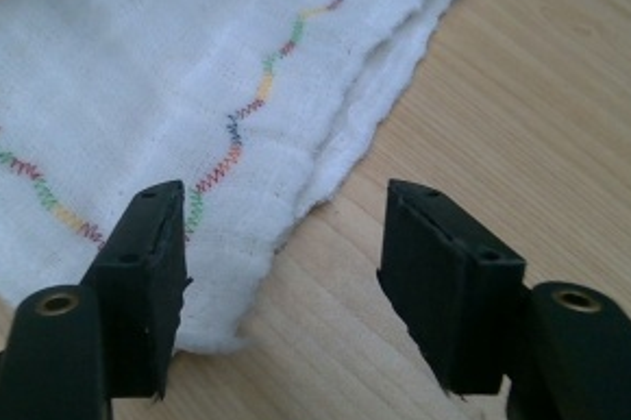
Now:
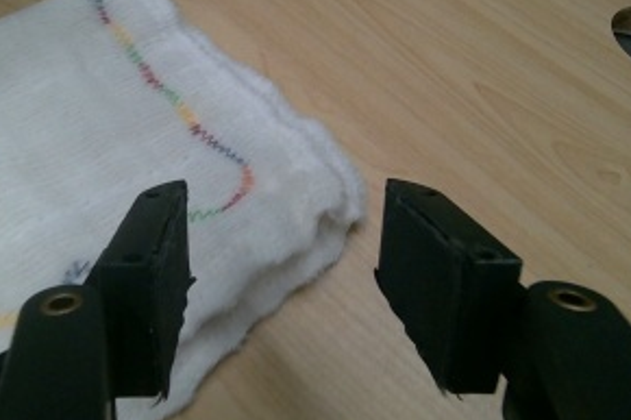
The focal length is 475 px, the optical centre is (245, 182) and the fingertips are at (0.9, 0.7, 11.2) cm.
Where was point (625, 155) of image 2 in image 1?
[595, 19]
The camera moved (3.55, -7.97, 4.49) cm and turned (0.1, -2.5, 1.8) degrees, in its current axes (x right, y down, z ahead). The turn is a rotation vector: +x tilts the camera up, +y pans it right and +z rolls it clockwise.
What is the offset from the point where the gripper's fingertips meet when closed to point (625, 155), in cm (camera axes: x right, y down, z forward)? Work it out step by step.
In image 1: (595, 19)
Lens distortion: small
Corrected for the turn = (595, 19) rotated by (-0.1, 2.5, -1.8) degrees = (622, 3)
Shift in y = 3 - 155 = -152 px
Pixels from centre = 3 - 182 = -179 px
Depth = (focal length * move down - pixels from centre * move ahead) / shift = (475 * (-7.97) - (-179) * 4.49) / (-152) = (-3785.75 - (-803.71)) / (-152) = -2982.04 / (-152) = 19.6 cm
Right of the camera: about 15.9 cm
Down from the camera: about -1.1 cm
From the fingertips = (right, down, depth) - fingertips = (15.9, -1.1, 19.6) - (0.9, 0.7, 11.2) = (15.0, -1.8, 8.4) cm
Between the fingers? no
